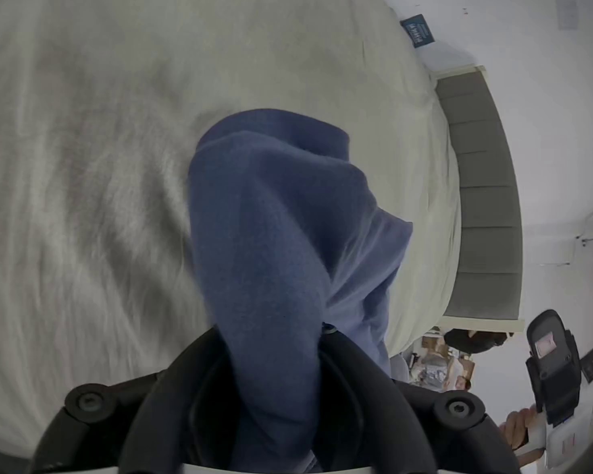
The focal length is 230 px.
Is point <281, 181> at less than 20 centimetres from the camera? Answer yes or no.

yes

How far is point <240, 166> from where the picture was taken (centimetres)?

Somewhere near 8.8 centimetres.

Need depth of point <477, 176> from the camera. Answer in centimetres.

About 70.1 centimetres.

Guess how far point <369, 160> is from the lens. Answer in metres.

I'd estimate 0.220 metres.

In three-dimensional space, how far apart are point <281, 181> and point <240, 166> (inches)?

I'd say 0.8 inches.

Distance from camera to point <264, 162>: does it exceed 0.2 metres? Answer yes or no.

no

